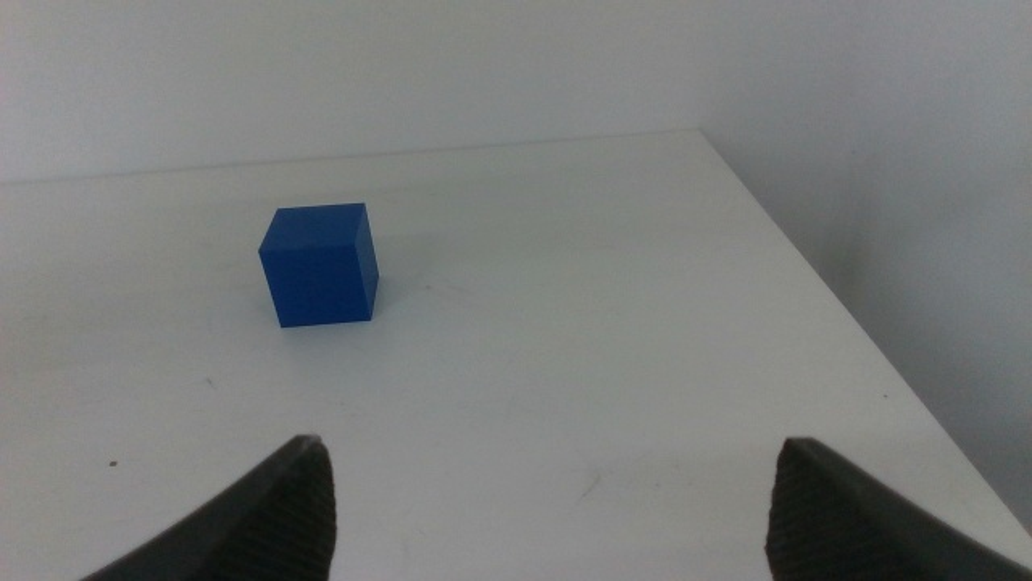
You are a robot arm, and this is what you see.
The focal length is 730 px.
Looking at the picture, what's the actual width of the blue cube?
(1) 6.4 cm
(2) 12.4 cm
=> (1)
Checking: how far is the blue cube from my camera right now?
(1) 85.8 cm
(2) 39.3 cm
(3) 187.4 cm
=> (2)
